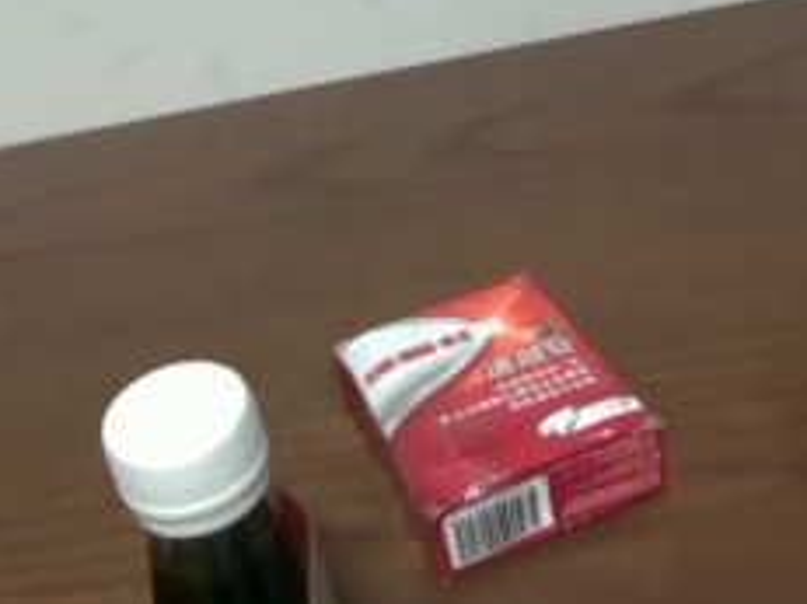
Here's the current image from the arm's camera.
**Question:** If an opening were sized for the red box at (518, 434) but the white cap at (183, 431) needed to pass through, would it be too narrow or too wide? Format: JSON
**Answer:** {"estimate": "too wide"}

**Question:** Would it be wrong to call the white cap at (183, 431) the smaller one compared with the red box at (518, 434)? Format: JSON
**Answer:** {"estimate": "no"}

